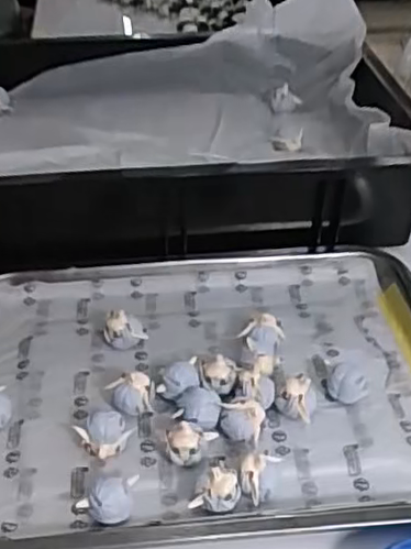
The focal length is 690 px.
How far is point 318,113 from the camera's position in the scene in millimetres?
804

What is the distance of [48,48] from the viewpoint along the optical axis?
911 millimetres

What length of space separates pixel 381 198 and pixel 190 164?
161mm

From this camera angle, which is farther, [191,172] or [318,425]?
[191,172]

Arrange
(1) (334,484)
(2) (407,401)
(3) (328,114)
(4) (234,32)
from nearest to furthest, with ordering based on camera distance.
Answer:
(1) (334,484), (2) (407,401), (3) (328,114), (4) (234,32)

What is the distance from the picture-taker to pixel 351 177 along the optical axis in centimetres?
56.2

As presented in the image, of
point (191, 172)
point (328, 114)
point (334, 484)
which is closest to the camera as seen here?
point (334, 484)

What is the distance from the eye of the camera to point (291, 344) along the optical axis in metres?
0.518

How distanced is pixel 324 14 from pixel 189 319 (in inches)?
18.05

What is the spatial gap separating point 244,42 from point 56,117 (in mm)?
243

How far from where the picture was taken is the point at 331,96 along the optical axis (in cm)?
77.8

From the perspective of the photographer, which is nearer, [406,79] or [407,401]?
[407,401]

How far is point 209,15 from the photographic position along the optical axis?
5.352 ft

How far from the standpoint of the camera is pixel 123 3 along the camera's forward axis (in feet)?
6.476

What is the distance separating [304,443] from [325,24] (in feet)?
1.896

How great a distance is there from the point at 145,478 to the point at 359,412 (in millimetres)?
147

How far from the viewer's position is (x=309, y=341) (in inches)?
20.32

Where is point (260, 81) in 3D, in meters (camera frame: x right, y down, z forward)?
(0.068, -0.235, 0.883)

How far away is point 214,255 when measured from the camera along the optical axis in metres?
0.588

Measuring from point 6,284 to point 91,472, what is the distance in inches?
8.30

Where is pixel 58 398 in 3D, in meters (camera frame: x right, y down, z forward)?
(-0.101, 0.086, 0.469)

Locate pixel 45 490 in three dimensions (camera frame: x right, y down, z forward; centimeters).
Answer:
(-9.7, 13.1, 41.0)

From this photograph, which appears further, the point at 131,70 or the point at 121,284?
the point at 131,70
